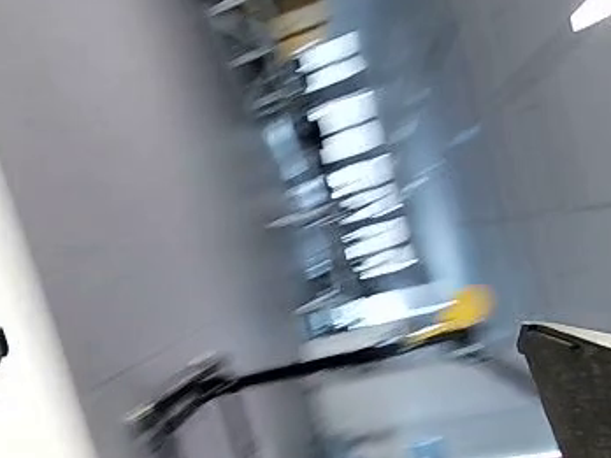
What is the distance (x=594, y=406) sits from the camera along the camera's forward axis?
0.257 ft

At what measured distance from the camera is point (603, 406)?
7.6 centimetres

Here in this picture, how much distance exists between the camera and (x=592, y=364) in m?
0.079

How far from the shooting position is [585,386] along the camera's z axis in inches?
3.19
